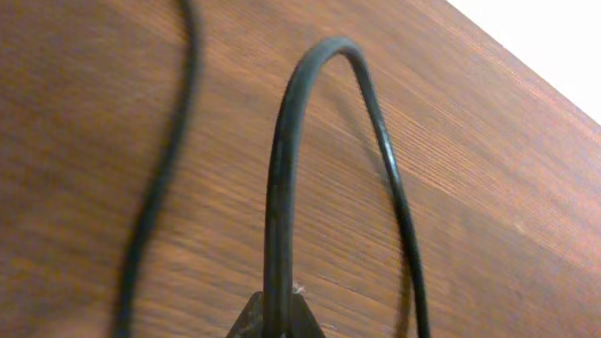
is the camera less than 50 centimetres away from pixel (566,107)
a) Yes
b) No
a)

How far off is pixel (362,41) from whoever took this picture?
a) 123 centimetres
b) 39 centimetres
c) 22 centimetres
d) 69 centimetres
c)

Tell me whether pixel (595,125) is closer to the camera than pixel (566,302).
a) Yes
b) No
b)

